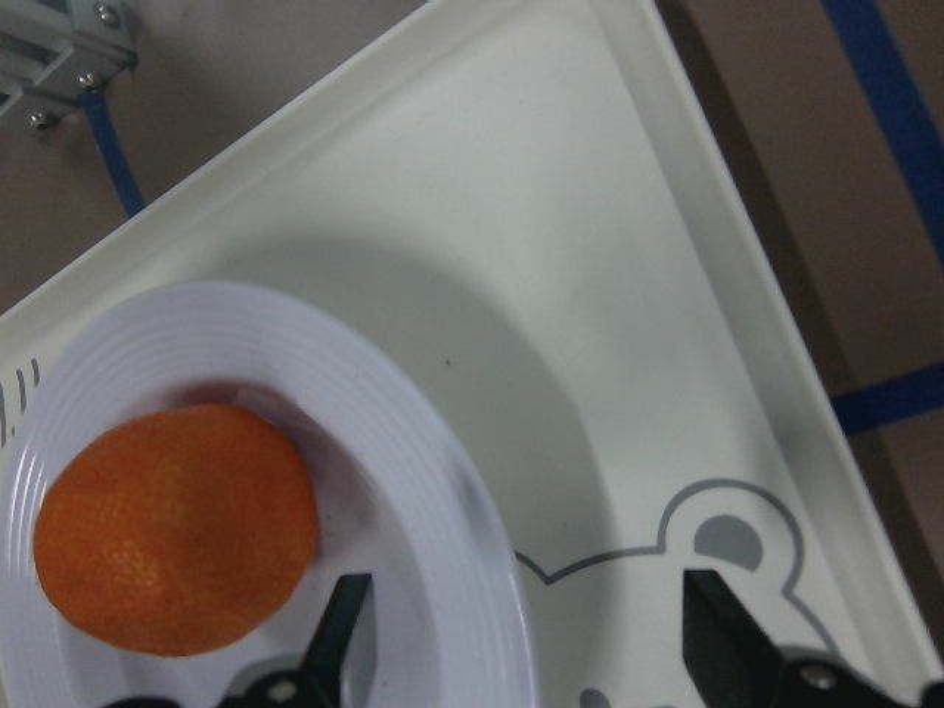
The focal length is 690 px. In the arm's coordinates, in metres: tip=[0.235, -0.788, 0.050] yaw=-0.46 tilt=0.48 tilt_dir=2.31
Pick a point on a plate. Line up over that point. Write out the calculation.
Plate: at (407, 512)
Going straight down, the gripper lands at: (584, 556)
Gap right in the picture: about -0.046 m
Gap up in the picture: about 0.015 m
Picture right, in the arm's axes = (cos(yaw), sin(yaw)) = (cos(-0.46), sin(-0.46)) = (0.896, -0.444)
Picture up, in the arm's axes = (-sin(yaw), cos(yaw)) = (0.444, 0.896)
Move = gap right * picture right + gap up * picture up = -0.046 * (0.896, -0.444) + 0.015 * (0.444, 0.896) = (-0.035, 0.034) m
Target = tip + move = (0.235, -0.788) + (-0.035, 0.034) = (0.200, -0.754) m
Length of the move = sqrt((-0.035)^2 + 0.034^2) = 0.049 m
Lined up already (within 0.02 m)? 0.049 >= 0.02, so no
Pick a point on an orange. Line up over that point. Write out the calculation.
Orange: at (174, 537)
Going straight down, the gripper lands at: (584, 556)
Gap right in the picture: about -0.090 m
Gap up in the picture: about 0.013 m
Picture right, in the arm's axes = (cos(yaw), sin(yaw)) = (cos(-0.46), sin(-0.46)) = (0.896, -0.444)
Picture up, in the arm's axes = (-sin(yaw), cos(yaw)) = (0.444, 0.896)
Move = gap right * picture right + gap up * picture up = -0.090 * (0.896, -0.444) + 0.013 * (0.444, 0.896) = (-0.075, 0.052) m
Target = tip + move = (0.235, -0.788) + (-0.075, 0.052) = (0.160, -0.736) m
Length of the move = sqrt((-0.075)^2 + 0.052^2) = 0.091 m
Lined up already (within 0.02 m)? 0.091 >= 0.02, so no
